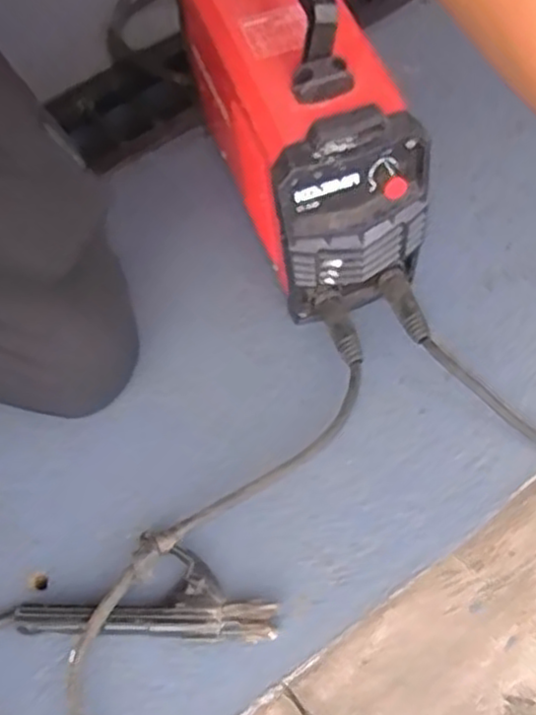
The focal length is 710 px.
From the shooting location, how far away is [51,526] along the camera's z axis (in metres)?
0.61

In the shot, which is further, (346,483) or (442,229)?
(442,229)

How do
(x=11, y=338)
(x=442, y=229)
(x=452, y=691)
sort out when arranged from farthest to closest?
1. (x=442, y=229)
2. (x=11, y=338)
3. (x=452, y=691)

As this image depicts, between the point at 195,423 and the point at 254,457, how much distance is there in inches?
2.43

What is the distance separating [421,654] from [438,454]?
0.17m

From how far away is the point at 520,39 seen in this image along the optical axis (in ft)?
1.22

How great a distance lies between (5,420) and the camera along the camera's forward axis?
65.7 centimetres

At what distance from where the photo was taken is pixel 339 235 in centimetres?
58.6

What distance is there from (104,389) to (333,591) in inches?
9.67

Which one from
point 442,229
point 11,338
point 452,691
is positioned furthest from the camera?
point 442,229

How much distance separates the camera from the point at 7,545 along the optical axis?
602 mm

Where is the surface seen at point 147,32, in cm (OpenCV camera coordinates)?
(-12.5, -34.6, 87.5)

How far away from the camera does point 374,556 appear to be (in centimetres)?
55.9

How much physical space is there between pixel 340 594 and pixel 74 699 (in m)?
0.21

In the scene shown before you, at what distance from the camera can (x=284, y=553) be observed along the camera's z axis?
0.56 m

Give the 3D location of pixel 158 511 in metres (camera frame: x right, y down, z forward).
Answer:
(-0.091, 0.132, 0.597)

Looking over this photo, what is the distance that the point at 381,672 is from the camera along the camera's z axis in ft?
1.67

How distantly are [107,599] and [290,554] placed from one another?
14.4 cm

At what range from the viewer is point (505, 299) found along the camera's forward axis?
66.8 cm

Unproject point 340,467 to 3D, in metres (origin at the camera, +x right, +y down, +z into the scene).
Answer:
(0.064, 0.098, 0.604)

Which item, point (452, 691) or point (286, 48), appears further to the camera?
point (286, 48)

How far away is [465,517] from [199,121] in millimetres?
500
